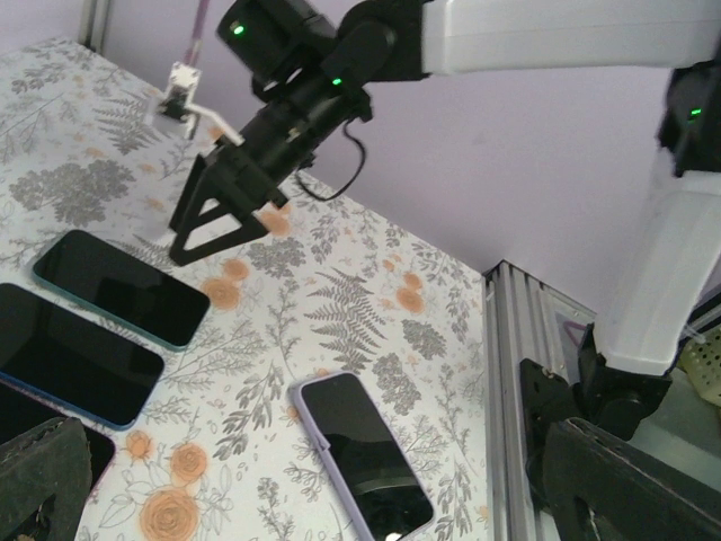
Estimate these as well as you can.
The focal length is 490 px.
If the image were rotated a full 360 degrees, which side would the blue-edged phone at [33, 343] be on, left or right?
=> Left.
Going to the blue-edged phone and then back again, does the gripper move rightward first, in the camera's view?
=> No.
